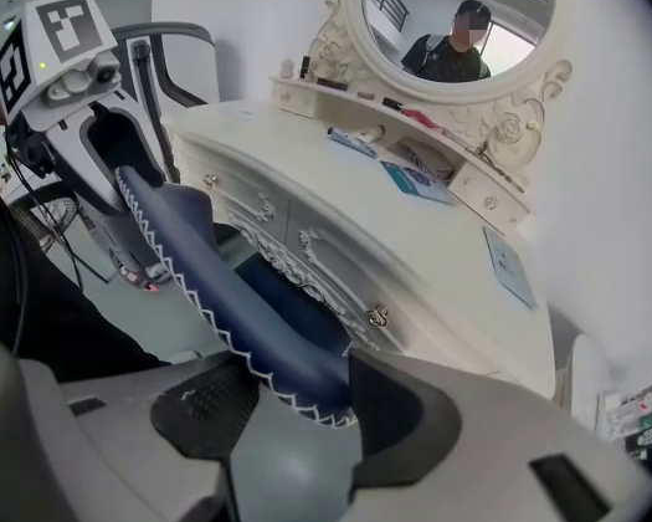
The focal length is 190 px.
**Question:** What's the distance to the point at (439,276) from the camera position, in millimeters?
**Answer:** about 200 millimeters

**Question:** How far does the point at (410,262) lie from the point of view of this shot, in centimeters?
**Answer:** about 20.0 centimeters

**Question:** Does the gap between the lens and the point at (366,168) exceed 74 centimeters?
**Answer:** no

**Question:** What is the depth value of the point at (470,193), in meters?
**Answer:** about 0.331 meters

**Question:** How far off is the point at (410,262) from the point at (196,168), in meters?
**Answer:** about 0.464 meters

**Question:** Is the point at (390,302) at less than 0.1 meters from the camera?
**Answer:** no

